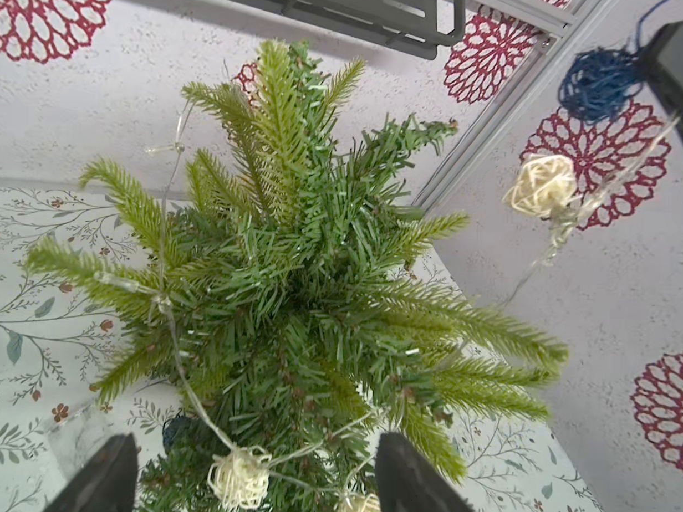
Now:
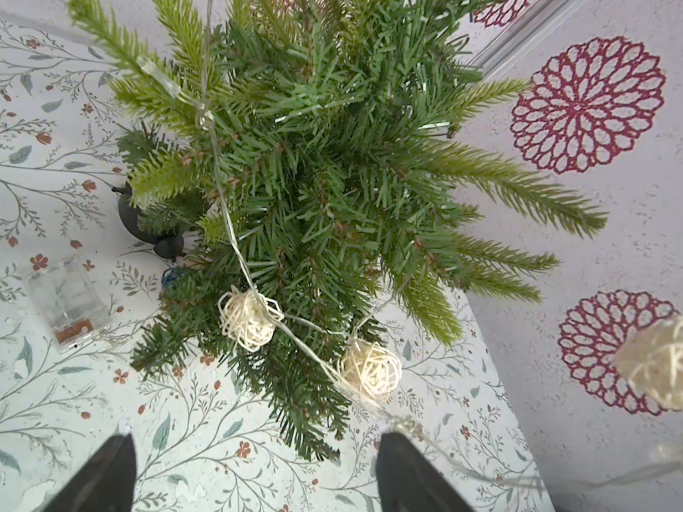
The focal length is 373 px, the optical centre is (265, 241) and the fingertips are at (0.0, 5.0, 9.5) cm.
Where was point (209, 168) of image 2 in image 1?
[171, 348]
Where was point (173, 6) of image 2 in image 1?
[135, 210]
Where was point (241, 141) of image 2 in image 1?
[202, 314]
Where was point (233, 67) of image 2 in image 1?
[192, 247]
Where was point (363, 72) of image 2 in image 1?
[304, 237]
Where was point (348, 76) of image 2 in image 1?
[290, 243]
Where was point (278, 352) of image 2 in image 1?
[280, 503]
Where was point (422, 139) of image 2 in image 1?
[372, 286]
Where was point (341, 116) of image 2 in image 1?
[295, 273]
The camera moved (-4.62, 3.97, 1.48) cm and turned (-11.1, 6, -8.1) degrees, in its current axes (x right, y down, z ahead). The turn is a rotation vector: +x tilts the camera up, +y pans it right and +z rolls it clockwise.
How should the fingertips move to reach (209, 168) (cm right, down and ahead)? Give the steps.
Match in image 1: (171, 348)
Lens distortion: small, but non-square pixels can throw off triangulation
Depth ≈ 17.6 cm
Right of the camera ≈ -2.7 cm
Down from the camera ≈ -3.3 cm
From the fingertips = (right, down, depth) − fingertips = (-2.7, -3.3, 17.6) − (0.0, 5.0, 9.5) = (-2.7, -8.3, 8.1) cm
If I closed now, would that point be between the fingertips? no
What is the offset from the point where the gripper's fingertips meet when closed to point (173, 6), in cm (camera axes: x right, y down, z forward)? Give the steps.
Match in image 1: (135, 210)
Lens distortion: small, but non-square pixels can throw off triangulation
Depth ≈ 18.6 cm
Right of the camera ≈ -4.6 cm
Down from the camera ≈ -11.0 cm
From the fingertips = (right, down, depth) − fingertips = (-4.6, -11.0, 18.6) − (0.0, 5.0, 9.5) = (-4.6, -16.0, 9.1) cm
If I closed now, would that point be between the fingertips? no
